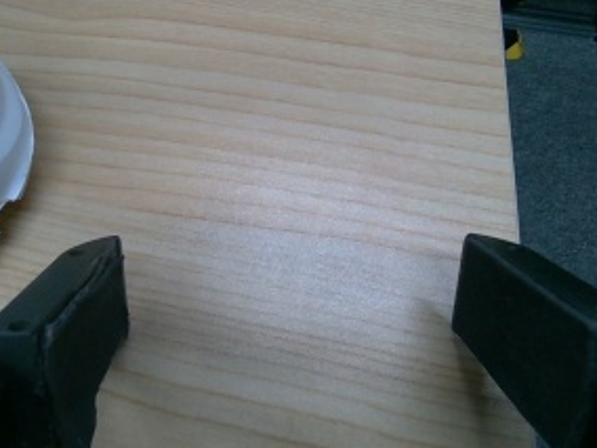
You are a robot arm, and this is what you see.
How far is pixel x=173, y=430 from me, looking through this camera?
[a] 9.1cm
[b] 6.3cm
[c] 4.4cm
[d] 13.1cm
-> a
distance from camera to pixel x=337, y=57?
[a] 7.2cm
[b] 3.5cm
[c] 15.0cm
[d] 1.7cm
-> c
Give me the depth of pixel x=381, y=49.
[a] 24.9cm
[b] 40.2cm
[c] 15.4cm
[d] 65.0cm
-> c
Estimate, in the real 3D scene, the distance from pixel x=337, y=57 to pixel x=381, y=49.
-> 1.5cm.
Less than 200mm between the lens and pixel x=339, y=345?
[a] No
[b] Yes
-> b
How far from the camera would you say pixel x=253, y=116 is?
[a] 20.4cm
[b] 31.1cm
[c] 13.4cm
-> c
